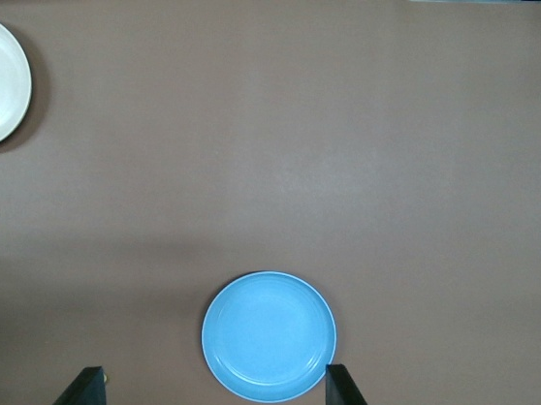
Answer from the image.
- In this image, is the blue plate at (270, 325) less than 30 inches from the tips of the fingers? (Y/N)
- Y
